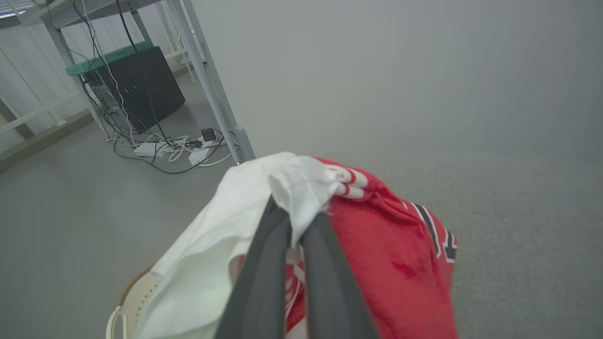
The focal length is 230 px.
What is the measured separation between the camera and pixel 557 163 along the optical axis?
23.1 cm
